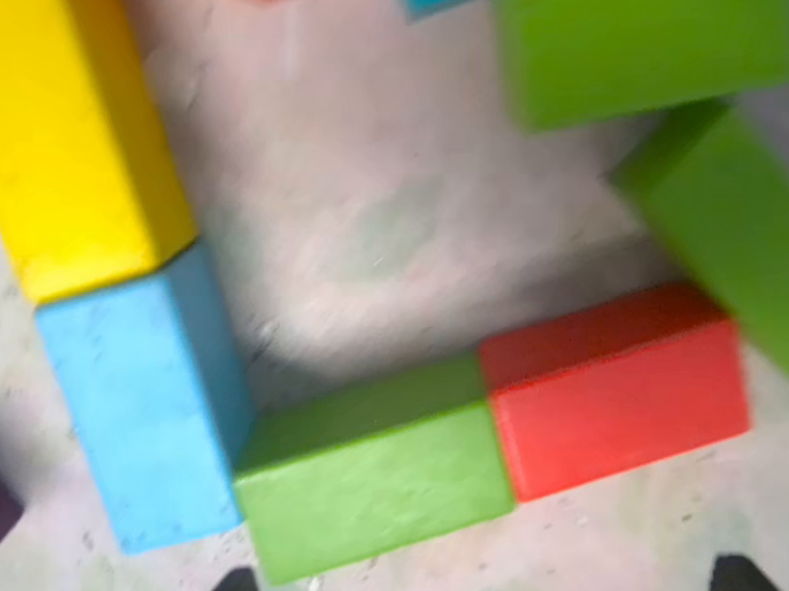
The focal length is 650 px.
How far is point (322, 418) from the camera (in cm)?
16.2
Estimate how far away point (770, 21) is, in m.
0.138
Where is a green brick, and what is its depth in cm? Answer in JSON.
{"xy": [371, 470], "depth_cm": 15.2}
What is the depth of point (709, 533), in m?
0.196
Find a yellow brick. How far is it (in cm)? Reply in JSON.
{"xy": [31, 48], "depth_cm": 12.4}
